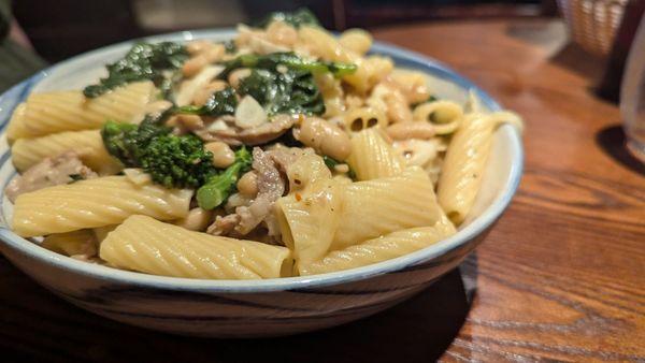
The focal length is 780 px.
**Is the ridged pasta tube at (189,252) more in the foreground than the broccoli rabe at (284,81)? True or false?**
True

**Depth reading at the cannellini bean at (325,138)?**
About 0.241 meters

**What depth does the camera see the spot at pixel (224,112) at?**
About 0.250 meters

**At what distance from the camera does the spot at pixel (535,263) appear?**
About 0.255 meters

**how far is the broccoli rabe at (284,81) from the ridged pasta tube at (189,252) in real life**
About 0.080 meters

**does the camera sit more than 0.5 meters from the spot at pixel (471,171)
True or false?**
False

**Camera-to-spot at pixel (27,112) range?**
About 0.259 meters

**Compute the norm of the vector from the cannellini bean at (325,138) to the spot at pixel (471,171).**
About 0.052 meters

